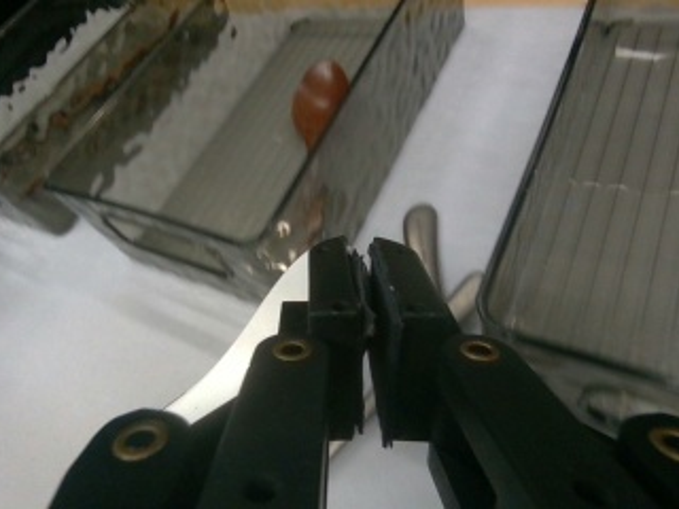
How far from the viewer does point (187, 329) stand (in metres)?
0.257

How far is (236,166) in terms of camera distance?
1.052 ft

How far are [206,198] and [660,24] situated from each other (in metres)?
0.300

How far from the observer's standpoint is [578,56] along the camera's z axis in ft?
0.611

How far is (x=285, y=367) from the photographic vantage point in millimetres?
67

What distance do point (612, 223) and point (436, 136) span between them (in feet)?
0.361

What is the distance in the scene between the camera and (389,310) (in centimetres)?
8.2

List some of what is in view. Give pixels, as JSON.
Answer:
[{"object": "white spoon", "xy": [251, 353]}]

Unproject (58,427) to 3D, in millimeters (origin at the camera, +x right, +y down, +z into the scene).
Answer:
(-156, 96, 245)

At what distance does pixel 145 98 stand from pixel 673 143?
29.8 centimetres

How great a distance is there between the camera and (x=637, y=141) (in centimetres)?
24.5

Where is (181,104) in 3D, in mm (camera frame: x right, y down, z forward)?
(-110, -104, 314)

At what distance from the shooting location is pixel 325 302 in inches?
3.22

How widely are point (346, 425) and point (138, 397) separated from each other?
0.657 ft

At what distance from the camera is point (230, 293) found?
0.255 m

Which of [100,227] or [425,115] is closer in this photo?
[100,227]

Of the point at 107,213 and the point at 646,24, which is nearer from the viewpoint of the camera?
the point at 107,213

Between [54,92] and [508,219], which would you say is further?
[54,92]
